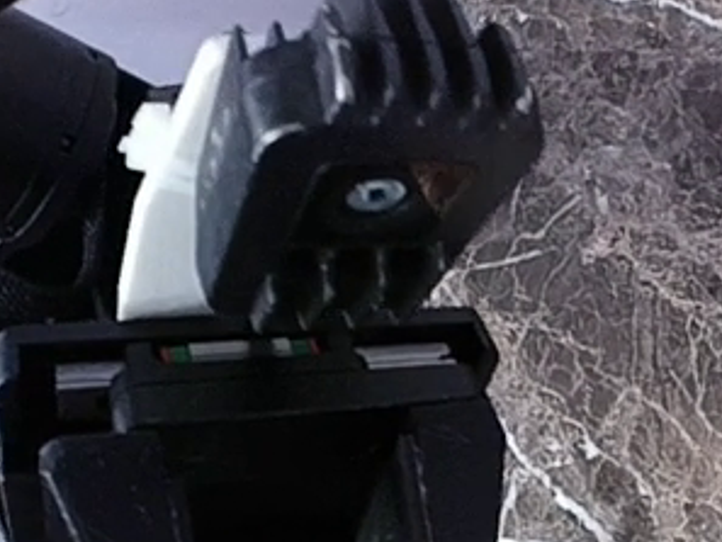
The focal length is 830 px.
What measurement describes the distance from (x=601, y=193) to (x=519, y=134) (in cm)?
32.5

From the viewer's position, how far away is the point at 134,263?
146 mm

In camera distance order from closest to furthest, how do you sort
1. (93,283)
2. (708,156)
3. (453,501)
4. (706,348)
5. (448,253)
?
(448,253)
(453,501)
(93,283)
(706,348)
(708,156)

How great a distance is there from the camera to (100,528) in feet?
0.397

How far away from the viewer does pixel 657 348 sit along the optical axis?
13.62 inches

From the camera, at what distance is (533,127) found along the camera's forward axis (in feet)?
0.303

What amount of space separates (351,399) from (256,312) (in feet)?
0.115

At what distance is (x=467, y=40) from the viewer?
0.088 meters

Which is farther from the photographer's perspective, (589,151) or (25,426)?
(589,151)

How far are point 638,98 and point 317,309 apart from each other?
0.335 m

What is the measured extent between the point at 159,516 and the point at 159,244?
0.047m

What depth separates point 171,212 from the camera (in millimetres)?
136

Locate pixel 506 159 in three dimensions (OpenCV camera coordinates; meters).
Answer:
(0.017, -0.013, 0.096)

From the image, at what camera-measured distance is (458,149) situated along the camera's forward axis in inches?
3.64

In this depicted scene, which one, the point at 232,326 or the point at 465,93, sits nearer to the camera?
the point at 465,93

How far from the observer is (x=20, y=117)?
17.9 centimetres

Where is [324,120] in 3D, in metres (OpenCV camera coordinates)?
(-0.004, -0.015, 0.083)

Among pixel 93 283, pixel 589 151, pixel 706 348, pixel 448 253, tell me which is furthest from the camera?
pixel 589 151

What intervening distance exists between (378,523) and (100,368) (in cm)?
6.1

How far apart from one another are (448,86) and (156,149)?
5.6cm

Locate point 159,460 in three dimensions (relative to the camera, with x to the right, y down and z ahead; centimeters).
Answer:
(-3.2, 3.0, 12.9)

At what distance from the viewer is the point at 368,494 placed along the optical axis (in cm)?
16.4

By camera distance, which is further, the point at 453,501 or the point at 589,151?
the point at 589,151
